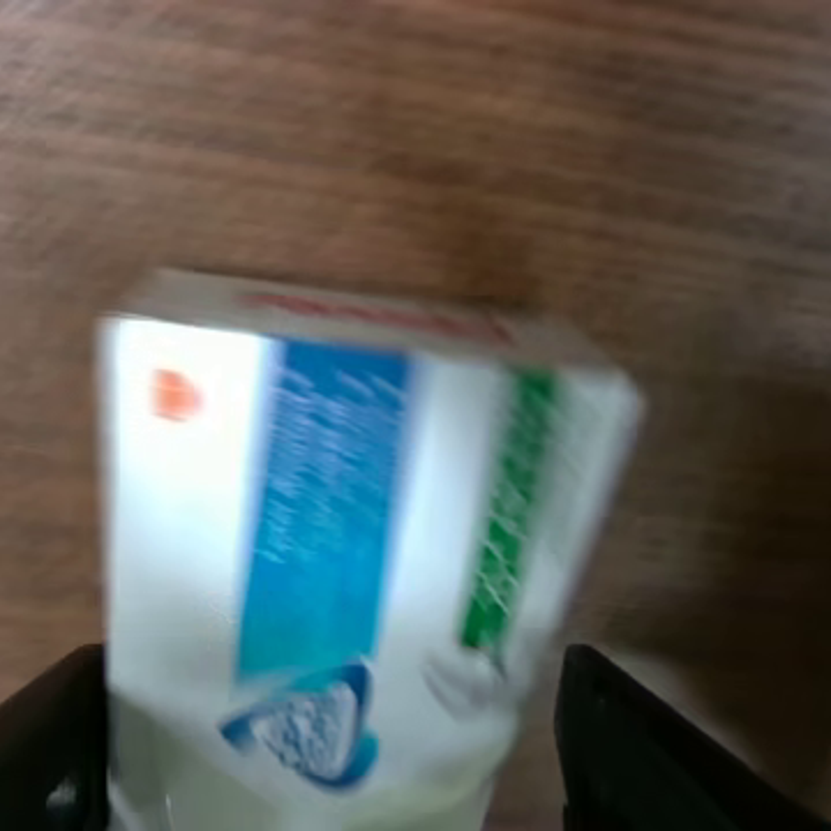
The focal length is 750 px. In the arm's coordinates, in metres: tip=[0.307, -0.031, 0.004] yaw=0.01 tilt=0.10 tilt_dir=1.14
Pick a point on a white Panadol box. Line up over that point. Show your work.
White Panadol box: at (370, 446)
Where the gripper would land: (339, 681)
Error right in the image ≈ 0.001 m
Error up in the image ≈ 0.039 m
Image right, in the arm's axes = (cos(yaw), sin(yaw)) = (cos(0.01), sin(0.01)) = (1.000, 0.010)
Image up, in the arm's axes = (-sin(yaw), cos(yaw)) = (-0.010, 1.000)
Move = error right · image right + error up · image up = 0.001 · (1.000, 0.010) + 0.039 · (-0.010, 1.000) = (0.001, 0.039) m
New position = tip + move = (0.307, -0.031) + (0.001, 0.039) = (0.308, 0.008) m
Length of the move = √(0.001² + 0.039²) = 0.039 m
Lined up before moving (within 0.02 m)? 0.039 ≥ 0.02, so no
